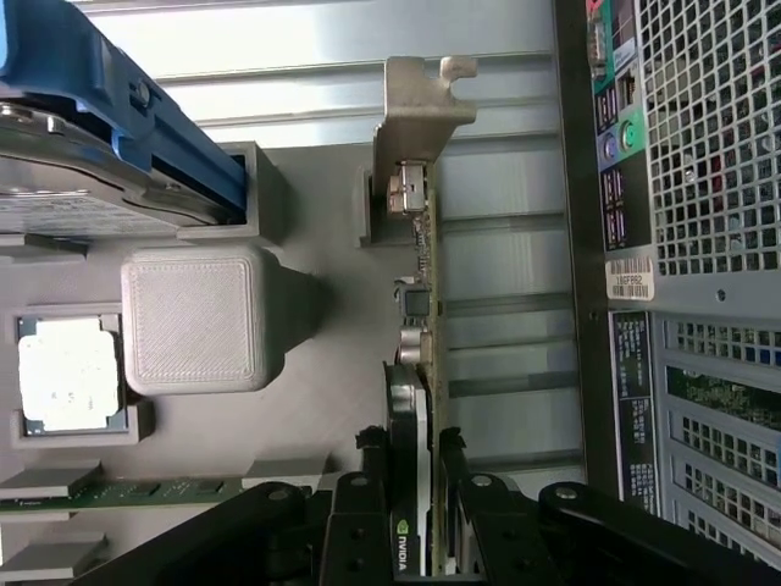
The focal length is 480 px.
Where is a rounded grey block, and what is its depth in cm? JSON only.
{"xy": [197, 320], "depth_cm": 9.0}
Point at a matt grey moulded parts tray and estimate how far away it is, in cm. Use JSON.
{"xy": [331, 368], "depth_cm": 23.4}
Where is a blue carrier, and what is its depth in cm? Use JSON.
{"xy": [111, 110], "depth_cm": 9.2}
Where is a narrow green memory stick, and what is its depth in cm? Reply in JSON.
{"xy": [136, 492], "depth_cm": 21.4}
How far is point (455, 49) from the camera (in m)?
0.236
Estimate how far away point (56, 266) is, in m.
0.229
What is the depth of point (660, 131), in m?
0.174
